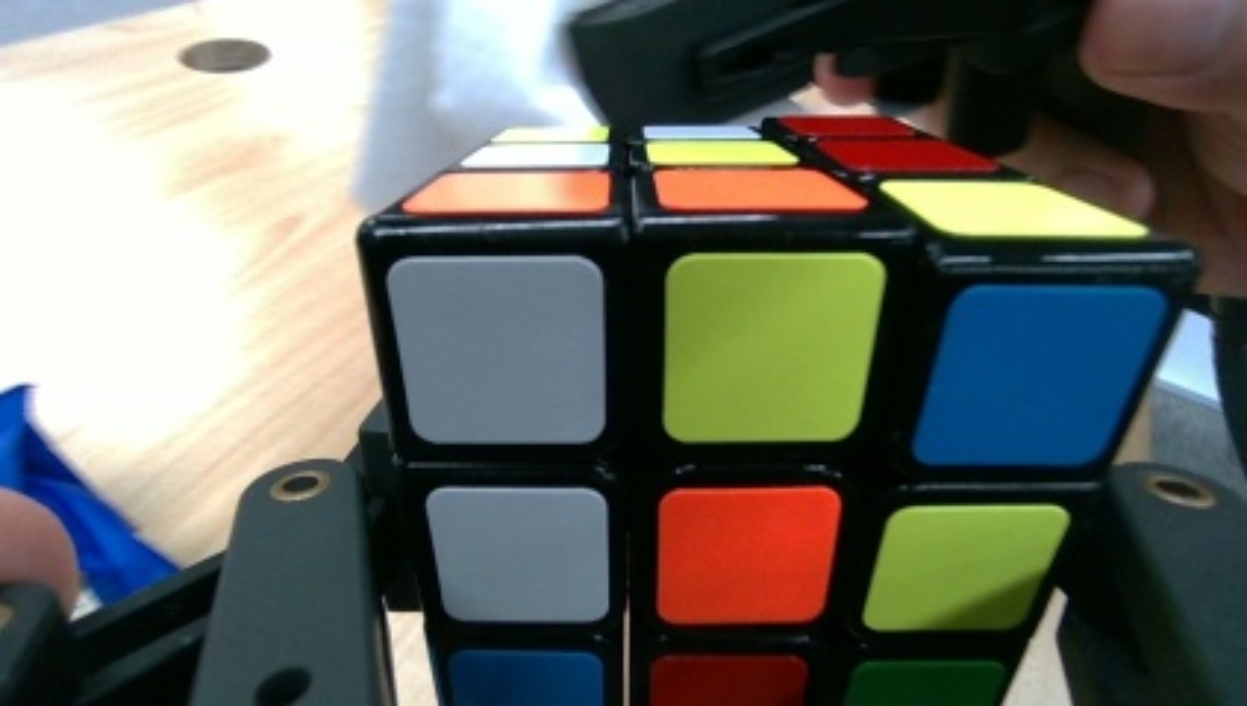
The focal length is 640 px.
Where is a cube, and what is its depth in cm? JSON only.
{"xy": [766, 366], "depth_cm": 5.6}
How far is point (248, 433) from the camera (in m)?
0.20
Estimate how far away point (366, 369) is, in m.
0.23
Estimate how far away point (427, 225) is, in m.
0.05
